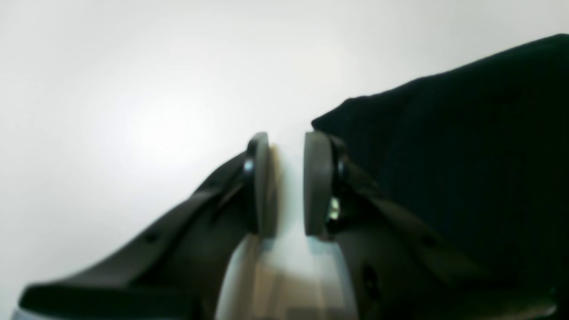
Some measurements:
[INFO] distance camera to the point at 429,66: 134 mm
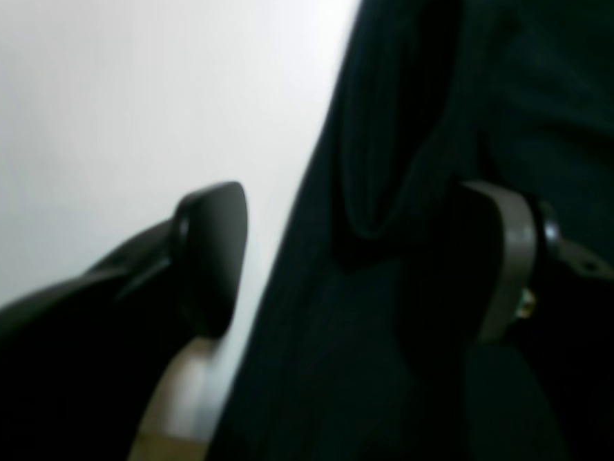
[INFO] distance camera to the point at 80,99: 125 mm
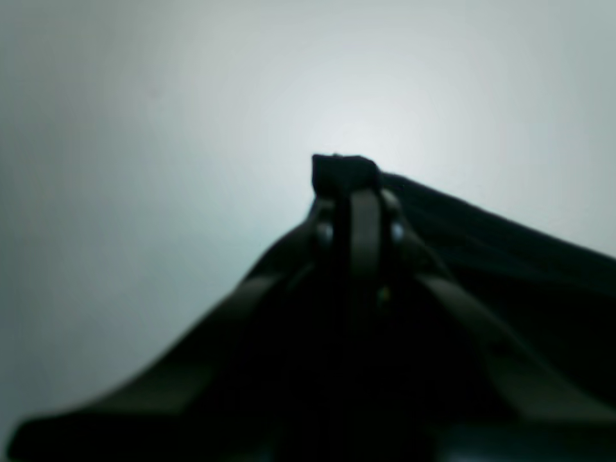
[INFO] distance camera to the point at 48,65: 189 mm
